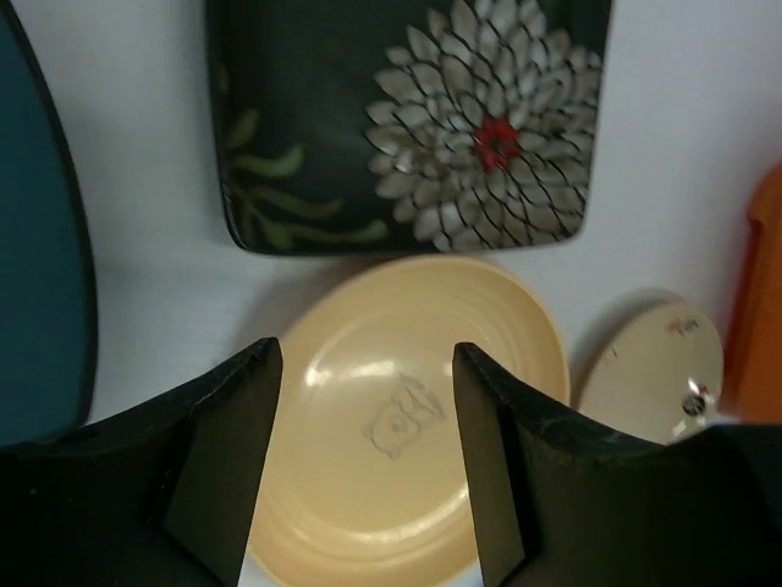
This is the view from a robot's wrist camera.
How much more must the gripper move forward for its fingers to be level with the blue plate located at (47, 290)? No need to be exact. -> Roughly 3 cm ahead of the tips.
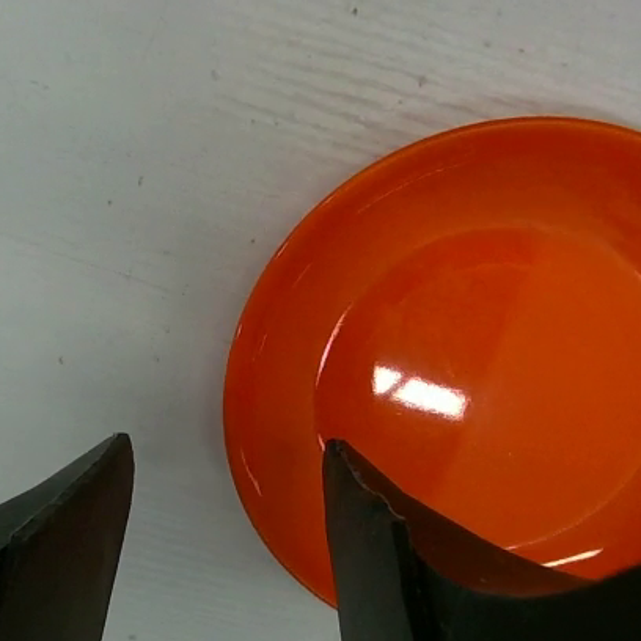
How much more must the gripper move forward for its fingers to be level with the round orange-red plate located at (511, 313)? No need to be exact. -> Roughly 4 cm ahead of the tips.
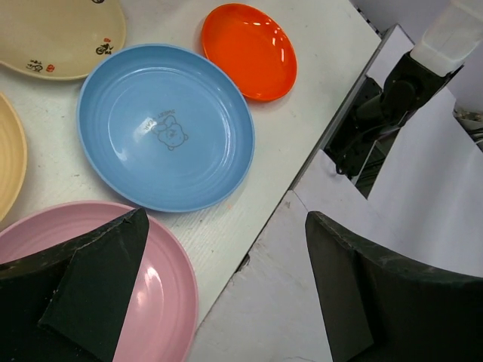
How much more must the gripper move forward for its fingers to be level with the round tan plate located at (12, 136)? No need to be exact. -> Roughly 12 cm ahead of the tips.
